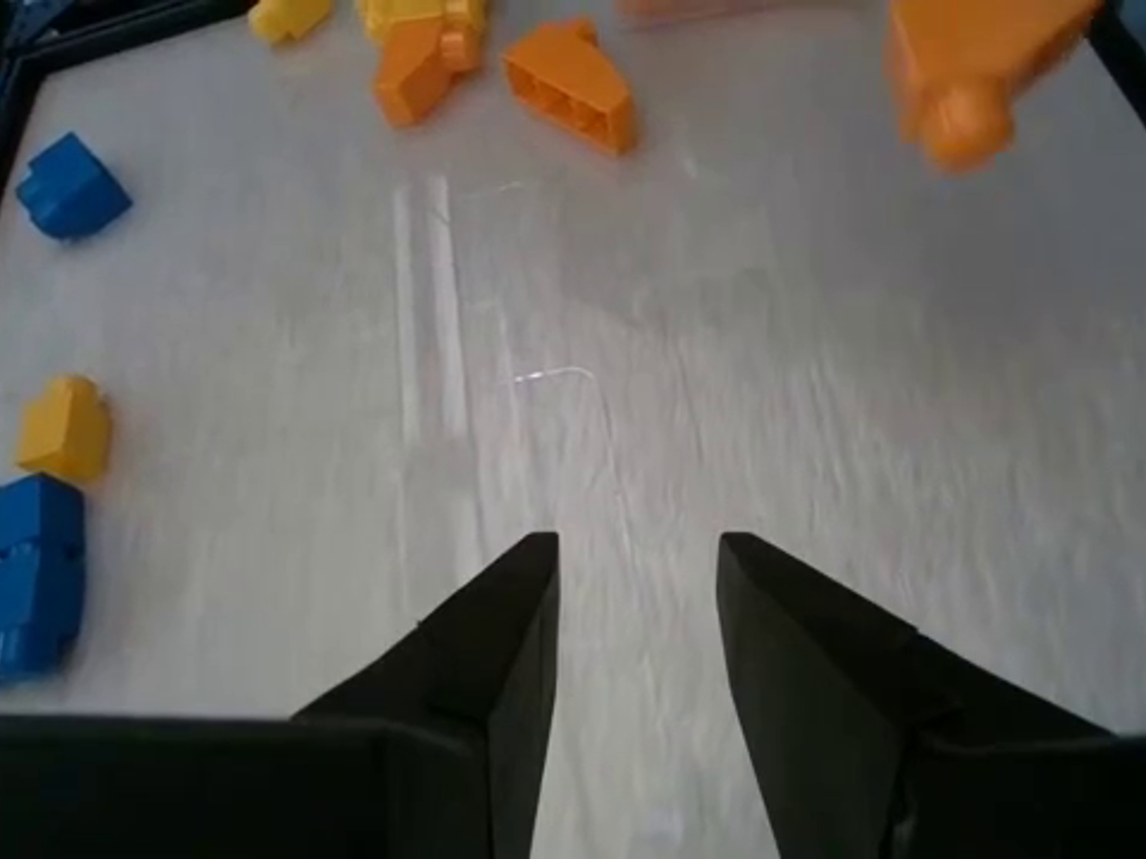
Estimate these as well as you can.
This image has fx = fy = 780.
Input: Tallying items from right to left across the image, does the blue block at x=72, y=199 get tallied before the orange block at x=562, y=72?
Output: No
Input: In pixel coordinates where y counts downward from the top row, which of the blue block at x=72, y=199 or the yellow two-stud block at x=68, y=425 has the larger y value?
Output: The yellow two-stud block
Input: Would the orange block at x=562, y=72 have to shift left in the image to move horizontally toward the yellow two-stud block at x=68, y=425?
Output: Yes
